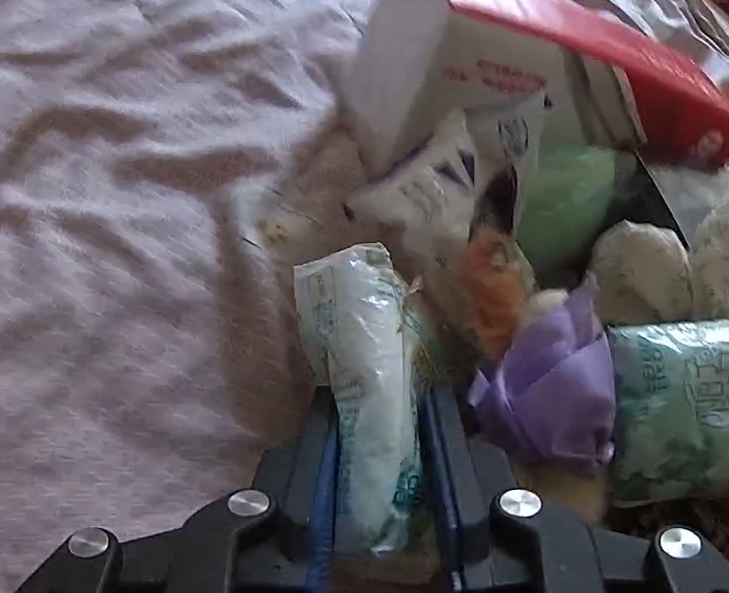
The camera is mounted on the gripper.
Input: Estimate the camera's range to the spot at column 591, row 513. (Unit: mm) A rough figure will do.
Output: 124
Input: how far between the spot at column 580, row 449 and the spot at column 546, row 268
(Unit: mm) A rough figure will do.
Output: 79
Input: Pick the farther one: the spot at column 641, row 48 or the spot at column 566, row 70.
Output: spot at column 641, row 48
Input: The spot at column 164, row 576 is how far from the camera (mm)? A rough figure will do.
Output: 68
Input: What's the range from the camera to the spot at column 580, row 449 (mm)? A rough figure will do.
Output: 122
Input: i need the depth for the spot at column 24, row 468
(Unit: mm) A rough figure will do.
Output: 106
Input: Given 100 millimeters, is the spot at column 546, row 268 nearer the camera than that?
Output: No.
